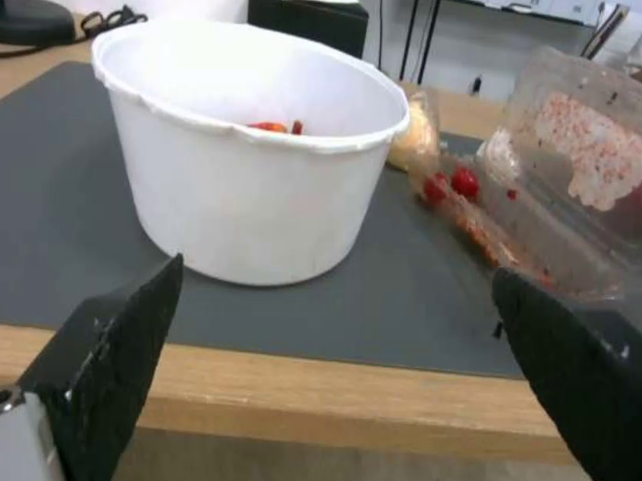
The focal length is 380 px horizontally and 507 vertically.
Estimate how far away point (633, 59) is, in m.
1.651
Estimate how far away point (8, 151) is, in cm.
32.6
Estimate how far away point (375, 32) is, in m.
2.769
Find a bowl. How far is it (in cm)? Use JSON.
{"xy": [246, 164], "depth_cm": 21.1}
